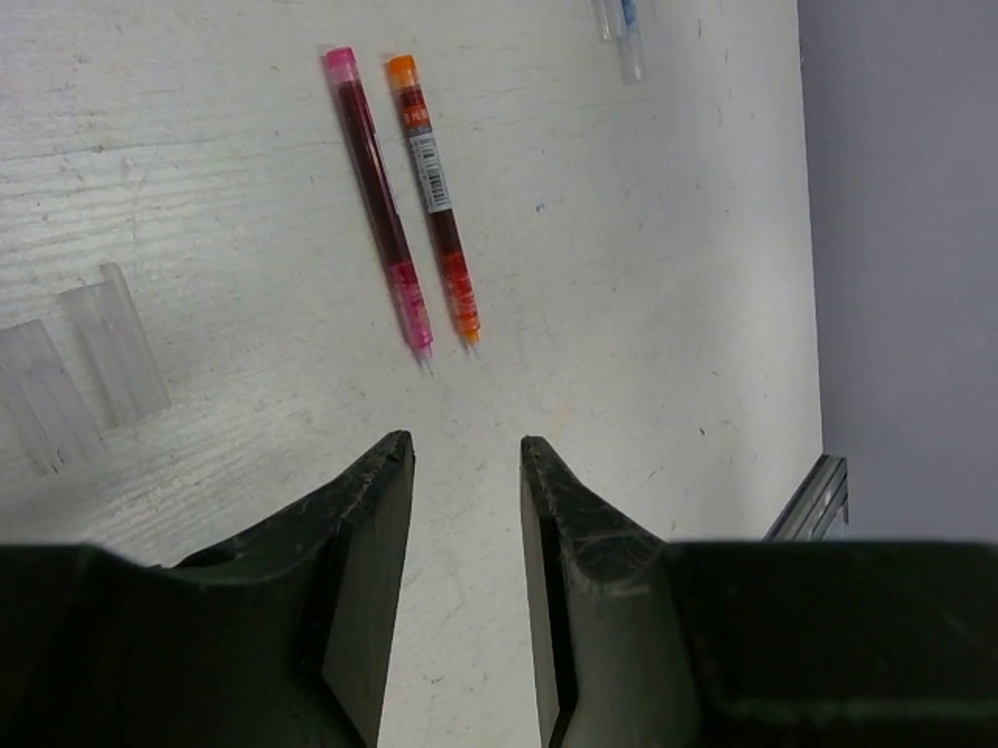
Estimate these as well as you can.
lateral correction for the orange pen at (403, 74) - Left
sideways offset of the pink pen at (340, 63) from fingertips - 47 mm left
